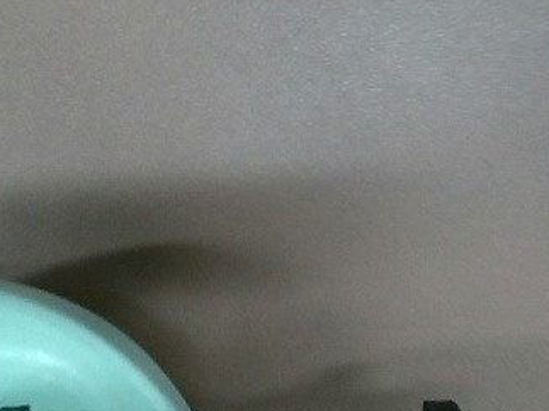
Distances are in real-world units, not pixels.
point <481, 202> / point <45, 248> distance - 124 mm.
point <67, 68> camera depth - 181 mm.
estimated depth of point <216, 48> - 181 mm.
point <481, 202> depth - 186 mm.
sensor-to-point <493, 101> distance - 183 mm.
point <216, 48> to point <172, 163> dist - 34 mm.
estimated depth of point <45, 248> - 187 mm.
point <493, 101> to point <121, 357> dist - 121 mm.
